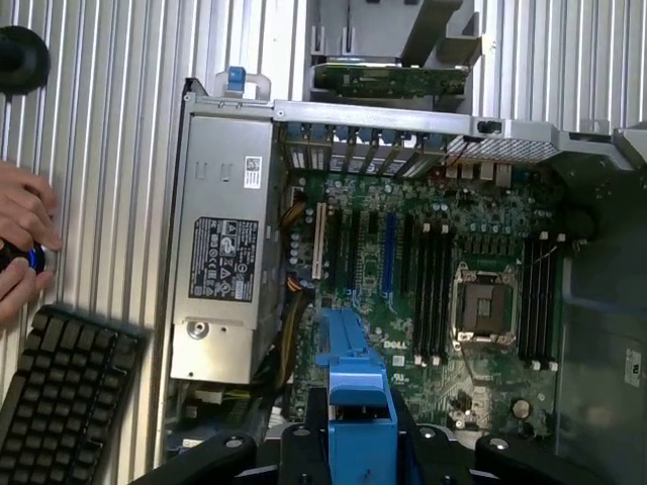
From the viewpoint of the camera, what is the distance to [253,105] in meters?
0.315

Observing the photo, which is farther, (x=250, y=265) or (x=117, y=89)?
(x=117, y=89)

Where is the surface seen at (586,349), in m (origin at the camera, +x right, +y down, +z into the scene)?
(0.282, 0.109, 0.420)

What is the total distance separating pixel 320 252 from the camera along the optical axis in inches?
17.61

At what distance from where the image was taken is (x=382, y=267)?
18.16 inches

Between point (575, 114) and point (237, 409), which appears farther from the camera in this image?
point (575, 114)

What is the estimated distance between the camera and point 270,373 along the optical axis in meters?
0.384

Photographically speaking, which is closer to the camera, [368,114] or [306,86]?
[368,114]

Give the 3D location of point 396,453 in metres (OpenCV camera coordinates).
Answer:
(0.022, 0.060, 0.115)

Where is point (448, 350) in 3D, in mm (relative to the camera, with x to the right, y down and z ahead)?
(146, 119, 460)

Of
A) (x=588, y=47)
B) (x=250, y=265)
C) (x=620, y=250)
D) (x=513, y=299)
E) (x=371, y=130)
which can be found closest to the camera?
(x=250, y=265)

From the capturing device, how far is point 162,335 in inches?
12.11

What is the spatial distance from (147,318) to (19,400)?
0.519 ft

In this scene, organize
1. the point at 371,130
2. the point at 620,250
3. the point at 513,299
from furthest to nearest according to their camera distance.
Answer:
1. the point at 513,299
2. the point at 620,250
3. the point at 371,130

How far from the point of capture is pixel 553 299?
18.14 inches

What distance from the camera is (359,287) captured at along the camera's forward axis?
46.0 centimetres

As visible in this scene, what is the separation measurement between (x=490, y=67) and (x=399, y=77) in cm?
15.1

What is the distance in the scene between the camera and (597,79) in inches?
19.40

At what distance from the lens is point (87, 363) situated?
1.447 feet

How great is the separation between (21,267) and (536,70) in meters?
0.648

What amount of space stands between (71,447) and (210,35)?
505mm

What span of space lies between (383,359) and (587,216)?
0.889ft

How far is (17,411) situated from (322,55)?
53.1cm
